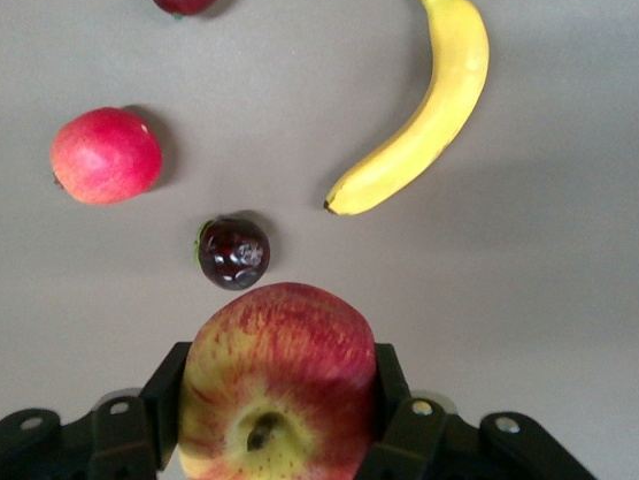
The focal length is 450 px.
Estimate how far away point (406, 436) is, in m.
0.10
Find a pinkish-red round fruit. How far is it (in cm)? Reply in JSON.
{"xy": [106, 154], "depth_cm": 32.5}
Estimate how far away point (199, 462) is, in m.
0.12
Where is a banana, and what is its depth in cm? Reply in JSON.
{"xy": [426, 100], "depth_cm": 32.7}
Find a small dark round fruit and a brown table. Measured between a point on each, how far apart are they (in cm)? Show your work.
Small dark round fruit: pixel (233, 252), depth ≈ 35.8 cm
Brown table: pixel (560, 307), depth ≈ 40.1 cm
Gap in the image plane ≈ 29.3 cm
Depth gap = 40.1 - 35.8 = 4.3 cm
Straight-line distance = sqrt(gap in the image plane^2 + depth gap^2) = sqrt(29.3^2 + 4.3^2) = 29.6 cm
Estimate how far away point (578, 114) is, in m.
0.35
